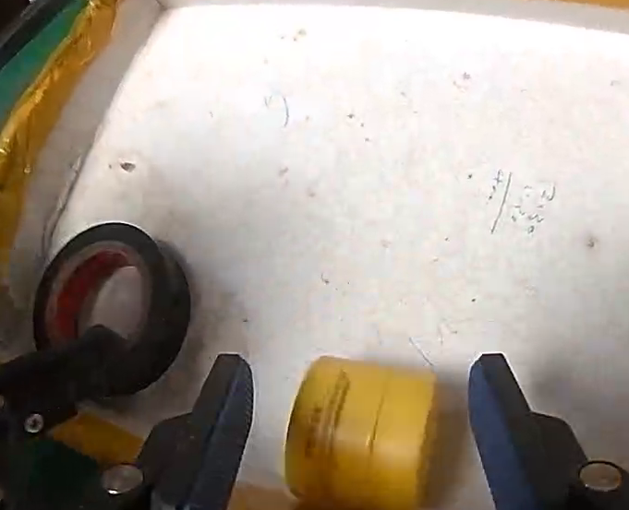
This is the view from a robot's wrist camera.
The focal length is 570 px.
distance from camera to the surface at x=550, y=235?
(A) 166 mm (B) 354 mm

A

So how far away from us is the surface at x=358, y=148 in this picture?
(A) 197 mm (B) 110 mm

A

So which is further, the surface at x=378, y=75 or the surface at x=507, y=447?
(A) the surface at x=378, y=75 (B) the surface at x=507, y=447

A

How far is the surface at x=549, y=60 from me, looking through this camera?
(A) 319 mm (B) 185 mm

B

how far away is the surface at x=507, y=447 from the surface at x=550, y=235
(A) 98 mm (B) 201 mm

A

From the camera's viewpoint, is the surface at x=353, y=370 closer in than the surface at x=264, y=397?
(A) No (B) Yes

B

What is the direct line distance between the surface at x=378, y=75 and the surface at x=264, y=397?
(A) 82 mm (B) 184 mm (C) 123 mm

C

